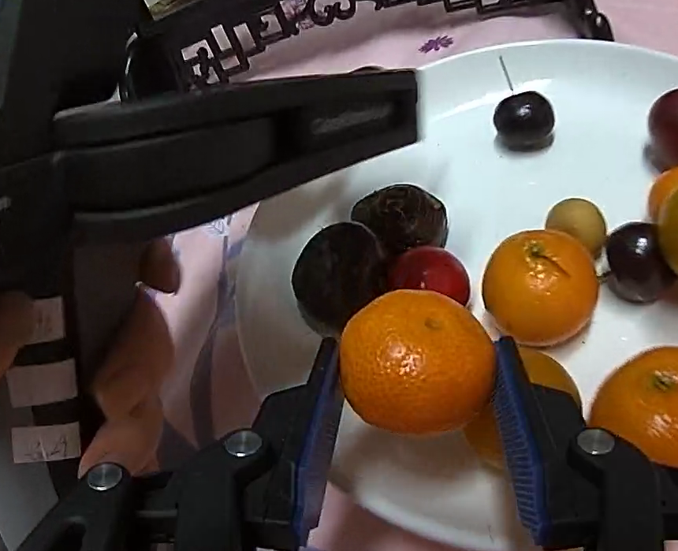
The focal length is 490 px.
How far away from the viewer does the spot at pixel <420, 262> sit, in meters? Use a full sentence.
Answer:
Looking through the camera, the spot at pixel <420, 262> is about 0.170 m away.
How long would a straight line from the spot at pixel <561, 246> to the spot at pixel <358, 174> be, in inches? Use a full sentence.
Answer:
The spot at pixel <358, 174> lies at a distance from the spot at pixel <561, 246> of about 5.0 in.
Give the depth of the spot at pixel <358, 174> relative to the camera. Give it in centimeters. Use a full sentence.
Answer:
The spot at pixel <358, 174> lies at roughly 24.8 cm from the camera.
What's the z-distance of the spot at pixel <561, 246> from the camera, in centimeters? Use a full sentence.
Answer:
The range from the camera to the spot at pixel <561, 246> is 14.4 cm.
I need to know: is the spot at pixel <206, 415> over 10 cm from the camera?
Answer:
yes
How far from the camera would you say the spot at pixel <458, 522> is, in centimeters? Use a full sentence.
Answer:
From the lens, the spot at pixel <458, 522> is about 11.8 cm away.
